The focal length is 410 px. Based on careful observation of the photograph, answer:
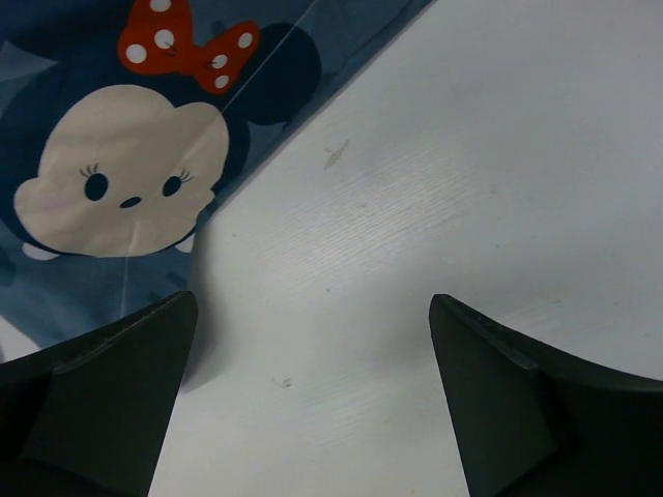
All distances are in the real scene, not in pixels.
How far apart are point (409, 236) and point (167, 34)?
202 millimetres

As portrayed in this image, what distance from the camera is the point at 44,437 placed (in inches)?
2.78

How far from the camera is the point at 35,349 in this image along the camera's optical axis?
0.401 meters

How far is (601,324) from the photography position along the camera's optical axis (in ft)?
0.890

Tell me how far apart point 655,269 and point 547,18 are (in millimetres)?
185

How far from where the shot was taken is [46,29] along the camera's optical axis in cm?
18.8

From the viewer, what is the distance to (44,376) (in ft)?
0.238

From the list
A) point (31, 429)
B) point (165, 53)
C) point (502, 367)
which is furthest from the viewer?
point (165, 53)

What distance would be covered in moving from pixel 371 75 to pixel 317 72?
45 mm

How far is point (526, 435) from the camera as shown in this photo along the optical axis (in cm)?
7.9

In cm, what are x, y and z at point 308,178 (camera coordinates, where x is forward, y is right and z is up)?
(32.5, -1.5, 6.1)

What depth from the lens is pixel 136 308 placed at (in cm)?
29.5

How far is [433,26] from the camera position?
0.297m

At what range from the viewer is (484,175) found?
29.0 cm

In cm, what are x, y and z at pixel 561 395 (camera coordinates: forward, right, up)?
(6.7, 3.9, -2.4)

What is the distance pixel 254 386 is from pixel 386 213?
18.0 centimetres

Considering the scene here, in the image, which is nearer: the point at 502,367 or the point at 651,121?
the point at 502,367

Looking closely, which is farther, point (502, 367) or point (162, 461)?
point (162, 461)

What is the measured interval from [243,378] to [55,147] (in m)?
0.219

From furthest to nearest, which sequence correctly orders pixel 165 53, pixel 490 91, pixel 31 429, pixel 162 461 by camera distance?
pixel 162 461 → pixel 490 91 → pixel 165 53 → pixel 31 429

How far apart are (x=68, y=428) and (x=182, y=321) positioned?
2.45 inches

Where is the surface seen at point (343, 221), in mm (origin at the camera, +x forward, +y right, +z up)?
(318, 13, 27)

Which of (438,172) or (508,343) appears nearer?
(508,343)
